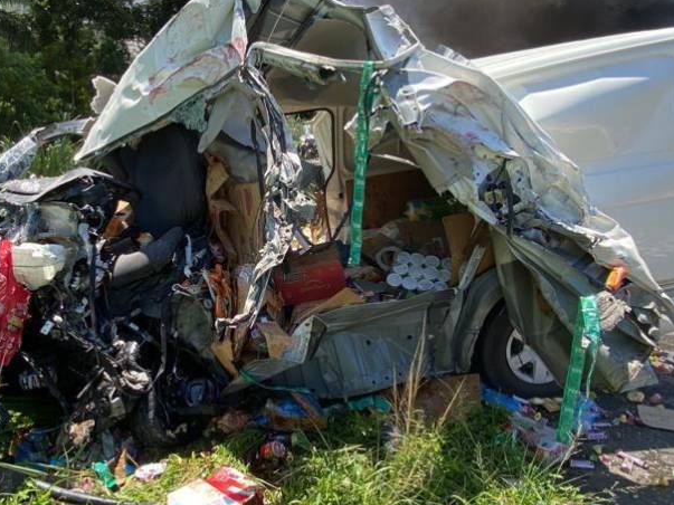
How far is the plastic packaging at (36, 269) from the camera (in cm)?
330.5
